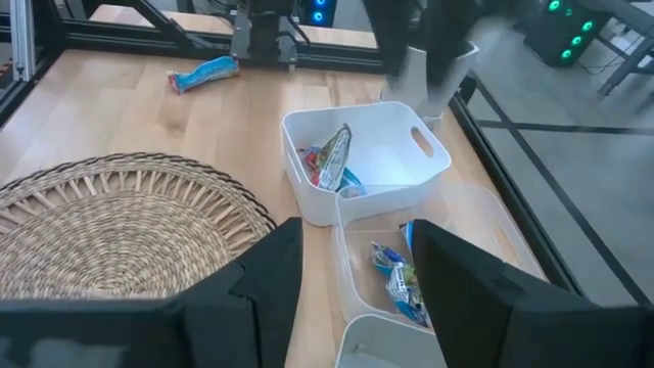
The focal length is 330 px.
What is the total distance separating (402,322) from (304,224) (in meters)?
0.182

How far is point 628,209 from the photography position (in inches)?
74.87

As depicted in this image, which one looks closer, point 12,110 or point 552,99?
point 12,110

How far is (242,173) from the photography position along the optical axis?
45.9cm

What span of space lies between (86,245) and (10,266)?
0.064 metres

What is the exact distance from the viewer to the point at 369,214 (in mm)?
434

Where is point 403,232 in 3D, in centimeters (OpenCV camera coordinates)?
(9.9, 6.4, 42.8)

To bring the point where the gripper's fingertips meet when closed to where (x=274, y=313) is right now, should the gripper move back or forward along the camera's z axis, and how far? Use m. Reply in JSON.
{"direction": "back", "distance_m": 0.036}

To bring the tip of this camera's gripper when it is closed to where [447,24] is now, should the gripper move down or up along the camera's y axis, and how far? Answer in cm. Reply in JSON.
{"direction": "up", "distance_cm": 14.4}

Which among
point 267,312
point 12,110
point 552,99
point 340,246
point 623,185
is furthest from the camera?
point 552,99

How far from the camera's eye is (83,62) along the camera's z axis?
0.565 metres

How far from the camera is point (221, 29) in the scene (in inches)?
28.12

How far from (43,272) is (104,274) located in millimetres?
56

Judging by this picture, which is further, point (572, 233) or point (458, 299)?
point (572, 233)

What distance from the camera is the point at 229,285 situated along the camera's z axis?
64mm

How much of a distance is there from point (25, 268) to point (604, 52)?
13.597 ft

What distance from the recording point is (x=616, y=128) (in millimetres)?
2527

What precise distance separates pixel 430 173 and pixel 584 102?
3098 millimetres

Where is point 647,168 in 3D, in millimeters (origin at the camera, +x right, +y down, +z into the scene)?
(2176, -102, 2209)

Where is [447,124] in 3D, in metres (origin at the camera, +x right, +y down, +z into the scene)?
(0.228, -0.112, 0.623)

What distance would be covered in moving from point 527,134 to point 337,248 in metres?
2.380

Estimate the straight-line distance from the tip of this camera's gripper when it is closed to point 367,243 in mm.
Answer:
316

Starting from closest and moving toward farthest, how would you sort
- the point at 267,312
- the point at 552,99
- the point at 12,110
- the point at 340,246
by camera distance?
1. the point at 267,312
2. the point at 340,246
3. the point at 12,110
4. the point at 552,99

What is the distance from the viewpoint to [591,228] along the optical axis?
1.745 metres

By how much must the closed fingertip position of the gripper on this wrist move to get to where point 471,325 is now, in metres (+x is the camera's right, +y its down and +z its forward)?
(0.021, 0.013, -0.038)

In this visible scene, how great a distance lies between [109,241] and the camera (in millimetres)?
357
